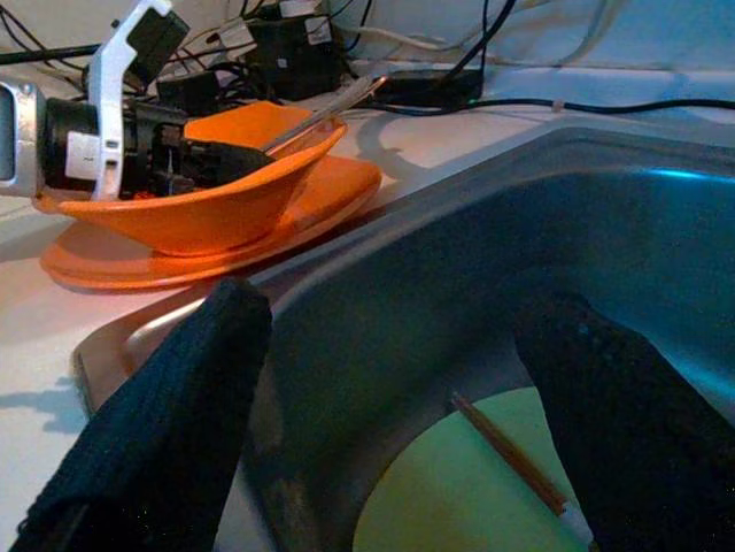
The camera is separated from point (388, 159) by 0.434 meters.
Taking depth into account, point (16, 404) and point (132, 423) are 0.213 meters apart.
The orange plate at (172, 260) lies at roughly 0.297 meters from the camera.
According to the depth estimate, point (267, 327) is 0.097 meters from the camera.
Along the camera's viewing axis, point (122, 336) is 0.237 meters out.
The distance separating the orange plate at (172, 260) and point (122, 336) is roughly 0.072 meters.
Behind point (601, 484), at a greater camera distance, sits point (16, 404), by 0.144 meters.
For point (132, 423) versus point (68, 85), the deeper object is point (68, 85).
